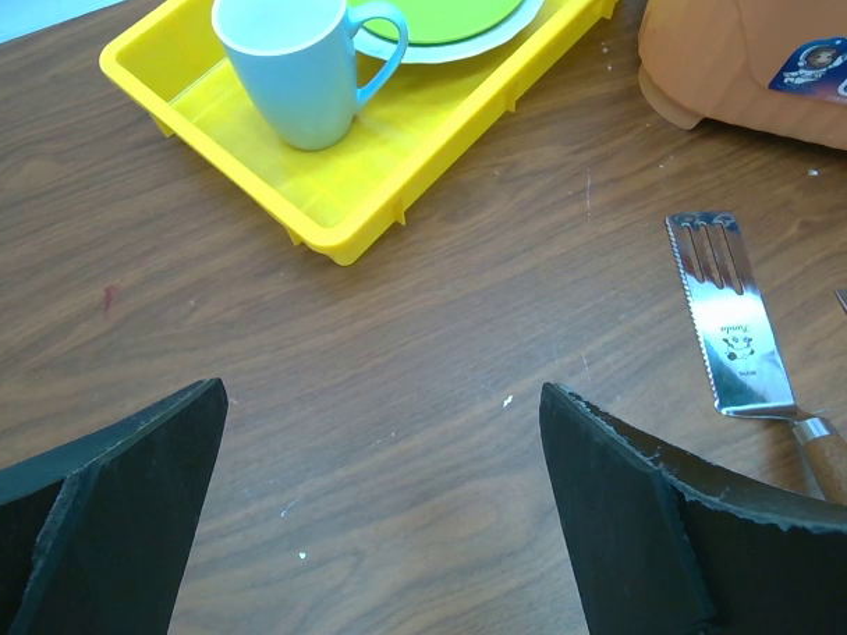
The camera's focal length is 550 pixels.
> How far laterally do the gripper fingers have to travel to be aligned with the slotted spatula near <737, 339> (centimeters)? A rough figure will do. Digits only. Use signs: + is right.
22
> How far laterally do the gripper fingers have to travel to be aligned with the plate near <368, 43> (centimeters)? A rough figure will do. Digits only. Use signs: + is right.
-2
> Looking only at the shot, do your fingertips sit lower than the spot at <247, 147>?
yes
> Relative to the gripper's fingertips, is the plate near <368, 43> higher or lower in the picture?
higher
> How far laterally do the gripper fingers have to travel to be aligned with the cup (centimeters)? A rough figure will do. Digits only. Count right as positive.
-7
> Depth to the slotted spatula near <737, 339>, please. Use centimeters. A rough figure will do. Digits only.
34
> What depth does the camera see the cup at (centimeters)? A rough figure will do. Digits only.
35
